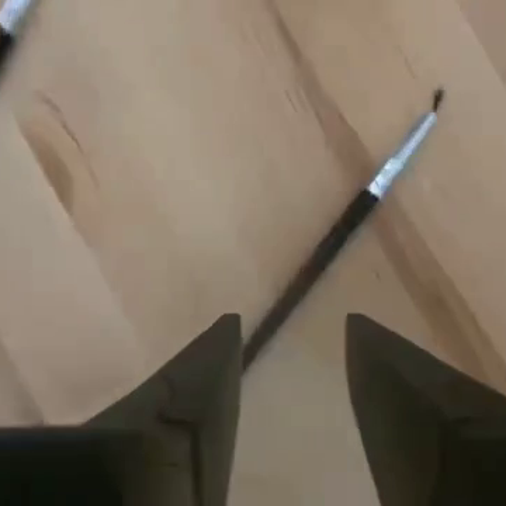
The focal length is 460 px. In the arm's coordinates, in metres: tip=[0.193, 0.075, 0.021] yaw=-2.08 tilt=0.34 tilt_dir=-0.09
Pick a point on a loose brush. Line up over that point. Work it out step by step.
Loose brush: at (349, 224)
Spot straight below the gripper: (303, 307)
Error right in the image ≈ 0.014 m
Error up in the image ≈ 0.027 m
Image right, in the arm's axes = (cos(yaw), sin(yaw)) = (cos(-2.08), sin(-2.08)) = (-0.487, -0.873)
Image up, in the arm's axes = (-sin(yaw), cos(yaw)) = (0.873, -0.487)
Move = error right * image right + error up * image up = 0.014 * (-0.487, -0.873) + 0.027 * (0.873, -0.487) = (0.017, -0.025) m
New position = tip + move = (0.193, 0.075) + (0.017, -0.025) = (0.210, 0.050) m
Distance to move = sqrt(0.017^2 + (-0.025)^2) = 0.030 m
Lined up before the move (within 0.02 m)? 0.030 >= 0.02, so no
